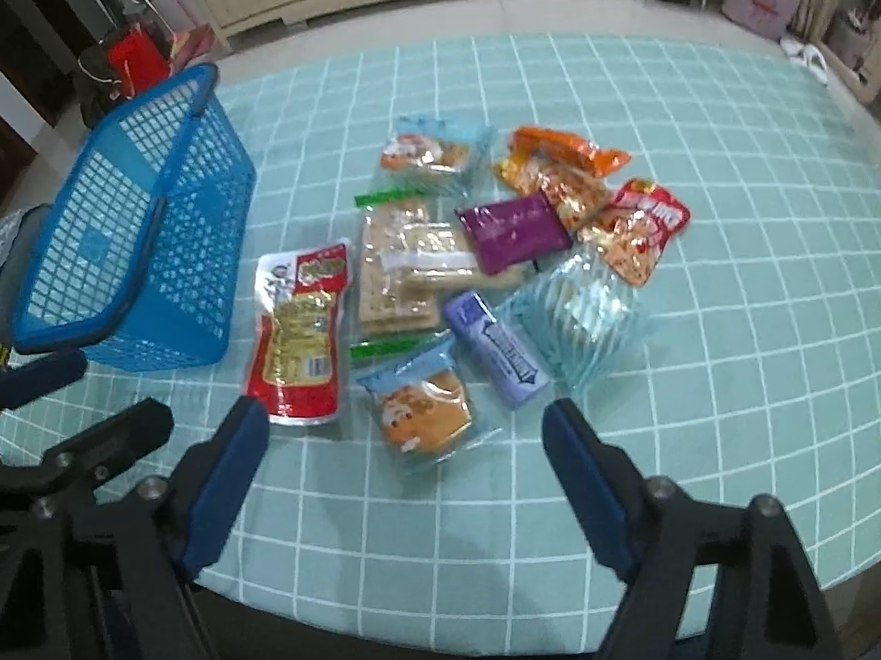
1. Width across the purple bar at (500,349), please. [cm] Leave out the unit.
3.2
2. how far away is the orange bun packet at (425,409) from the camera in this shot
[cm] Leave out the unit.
24.1
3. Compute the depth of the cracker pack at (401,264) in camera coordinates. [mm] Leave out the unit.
286
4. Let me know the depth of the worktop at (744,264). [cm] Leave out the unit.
24.1
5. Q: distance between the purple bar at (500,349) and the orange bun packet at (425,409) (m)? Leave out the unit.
0.059
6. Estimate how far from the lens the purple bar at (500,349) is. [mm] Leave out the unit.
253
